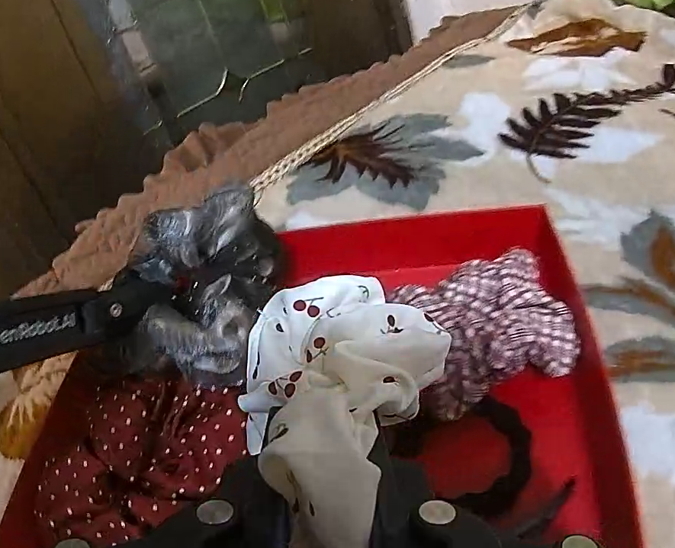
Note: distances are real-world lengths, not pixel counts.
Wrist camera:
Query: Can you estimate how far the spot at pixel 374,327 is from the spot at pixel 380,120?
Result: 0.296 m
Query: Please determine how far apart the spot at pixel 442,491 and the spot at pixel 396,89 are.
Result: 0.358 m
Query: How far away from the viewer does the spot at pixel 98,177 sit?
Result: 0.645 m
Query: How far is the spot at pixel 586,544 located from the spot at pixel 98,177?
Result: 0.739 m
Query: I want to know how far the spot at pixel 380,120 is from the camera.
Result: 0.382 m
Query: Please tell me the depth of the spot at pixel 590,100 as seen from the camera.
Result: 0.327 m
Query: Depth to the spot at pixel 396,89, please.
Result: 0.412 m
